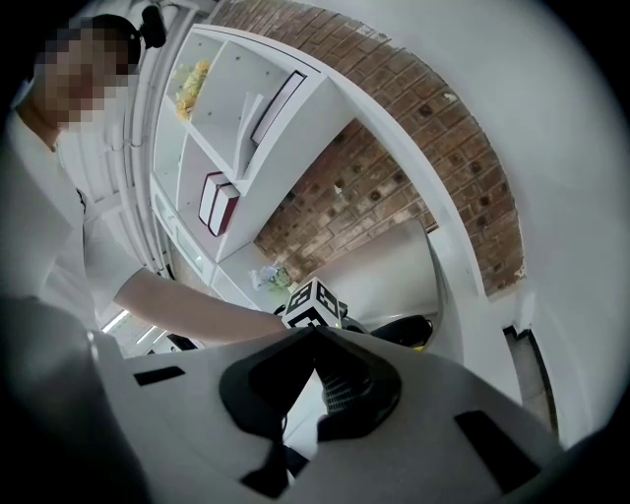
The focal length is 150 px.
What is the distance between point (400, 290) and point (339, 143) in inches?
19.50

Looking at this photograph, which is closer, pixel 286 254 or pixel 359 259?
pixel 359 259

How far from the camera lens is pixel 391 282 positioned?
1.092ft

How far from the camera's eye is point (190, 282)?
2.11 metres

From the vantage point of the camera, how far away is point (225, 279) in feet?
2.62

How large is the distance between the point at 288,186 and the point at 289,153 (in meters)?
0.19

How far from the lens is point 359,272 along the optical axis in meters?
0.36

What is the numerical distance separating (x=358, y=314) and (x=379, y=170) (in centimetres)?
47.6

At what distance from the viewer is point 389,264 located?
310 millimetres

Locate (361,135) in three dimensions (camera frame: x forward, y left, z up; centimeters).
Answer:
(39.6, -14.7, 38.5)

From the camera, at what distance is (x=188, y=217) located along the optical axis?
0.55 meters

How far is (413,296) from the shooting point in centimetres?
31.9

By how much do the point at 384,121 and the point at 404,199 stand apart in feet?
1.14

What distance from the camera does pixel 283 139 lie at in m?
0.24

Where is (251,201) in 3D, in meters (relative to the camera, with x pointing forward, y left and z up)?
(0.374, 0.175, 0.144)

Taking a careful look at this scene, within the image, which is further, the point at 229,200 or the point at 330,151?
the point at 330,151

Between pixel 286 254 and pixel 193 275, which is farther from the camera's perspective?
pixel 193 275
